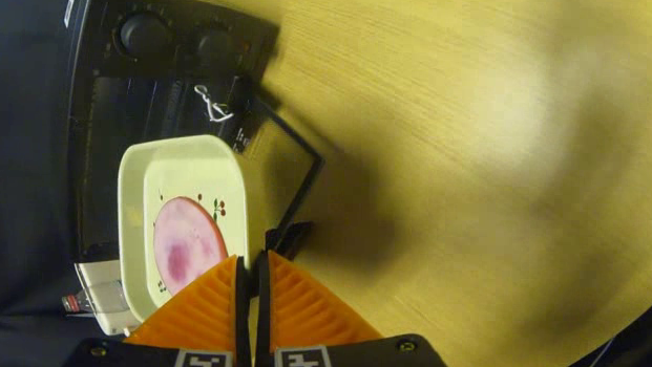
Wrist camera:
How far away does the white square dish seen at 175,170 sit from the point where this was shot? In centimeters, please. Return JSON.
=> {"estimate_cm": 20}
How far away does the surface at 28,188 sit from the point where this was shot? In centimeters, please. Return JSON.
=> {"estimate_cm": 49}
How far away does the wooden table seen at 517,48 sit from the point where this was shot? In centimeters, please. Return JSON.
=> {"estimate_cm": 18}
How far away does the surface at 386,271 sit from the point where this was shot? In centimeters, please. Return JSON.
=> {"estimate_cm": 29}
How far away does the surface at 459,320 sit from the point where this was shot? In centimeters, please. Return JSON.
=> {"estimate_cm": 25}
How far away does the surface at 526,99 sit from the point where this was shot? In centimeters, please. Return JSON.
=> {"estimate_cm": 19}
